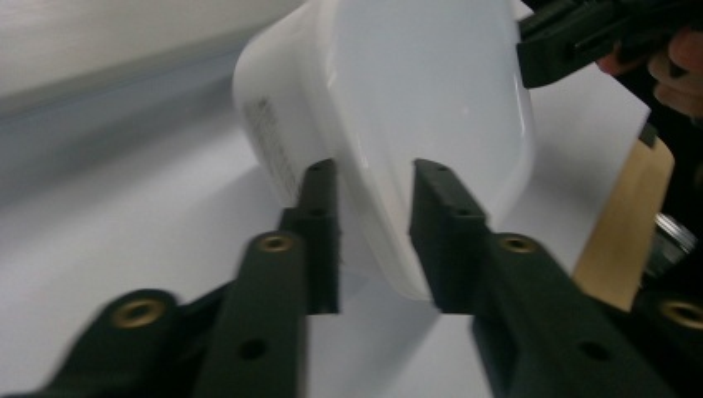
How far is the surface at (499, 257) from me, looking through this camera, in inches? Answer in a sentence. Along the camera's viewing axis, the surface at (499, 257) is 2.7 inches out.
How far is the surface at (332, 45) from me, looking through this camera, in inches? Answer in a sentence. Along the camera's viewing axis, the surface at (332, 45) is 3.9 inches out.
How far is the surface at (218, 223) from me, looking through this camera, in inches? Answer in a sentence. Along the camera's viewing axis, the surface at (218, 223) is 6.4 inches out.
